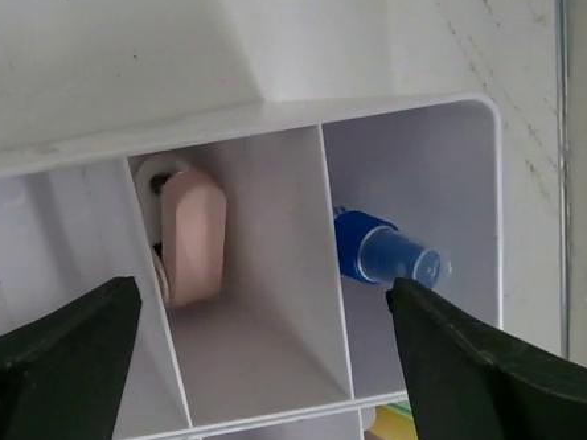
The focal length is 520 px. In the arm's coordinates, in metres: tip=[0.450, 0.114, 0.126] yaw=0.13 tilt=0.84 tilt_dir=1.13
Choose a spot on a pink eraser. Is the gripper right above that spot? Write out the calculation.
Pink eraser: pixel (192, 234)
Going straight down, the gripper lands at: (177, 239)
Error right in the picture ≈ 0.007 m
Error up in the picture ≈ 0.001 m
Picture right, in the arm's axes = (cos(yaw), sin(yaw)) = (cos(0.13), sin(0.13)) = (0.992, 0.130)
Picture up, in the arm's axes = (-sin(yaw), cos(yaw)) = (-0.130, 0.992)
Move = error right × picture right + error up × picture up = 0.007 × (0.992, 0.130) + 0.001 × (-0.130, 0.992) = (0.007, 0.002) m
Target = tip + move = (0.450, 0.114) + (0.007, 0.002) = (0.457, 0.116) m
Length of the move = √(0.007² + 0.002²) = 0.007 m
Lined up (within 0.02 m)? 0.007 < 0.02, so yes
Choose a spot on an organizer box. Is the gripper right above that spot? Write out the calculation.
Organizer box: pixel (255, 124)
Going straight down, the gripper lands at: (177, 239)
Error right in the picture ≈ 0.003 m
Error up in the picture ≈ 0.046 m
Picture right, in the arm's axes = (cos(yaw), sin(yaw)) = (cos(0.13), sin(0.13)) = (0.992, 0.130)
Picture up, in the arm's axes = (-sin(yaw), cos(yaw)) = (-0.130, 0.992)
Move = error right × picture right + error up × picture up = 0.003 × (0.992, 0.130) + 0.046 × (-0.130, 0.992) = (-0.003, 0.046) m
Target = tip + move = (0.450, 0.114) + (-0.003, 0.046) = (0.447, 0.160) m
Length of the move = √((-0.003)² + 0.046²) = 0.046 m
Lined up (within 0.02 m)? 0.046 ≥ 0.02, so no
